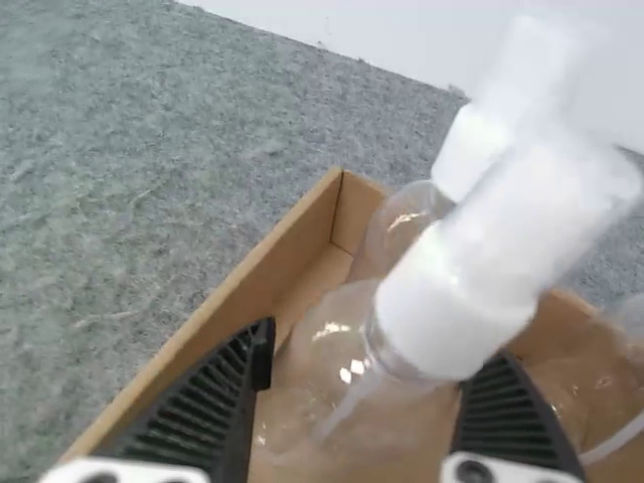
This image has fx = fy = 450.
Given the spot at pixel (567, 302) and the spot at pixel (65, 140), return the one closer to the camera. the spot at pixel (567, 302)
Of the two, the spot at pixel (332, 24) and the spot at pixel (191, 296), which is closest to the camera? the spot at pixel (191, 296)
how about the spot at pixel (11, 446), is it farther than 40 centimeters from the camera no
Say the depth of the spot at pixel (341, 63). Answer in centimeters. 43.9 centimeters
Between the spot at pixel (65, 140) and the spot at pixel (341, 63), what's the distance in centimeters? 25.1 centimeters
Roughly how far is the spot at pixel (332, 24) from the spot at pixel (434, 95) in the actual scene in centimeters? 12.0 centimeters
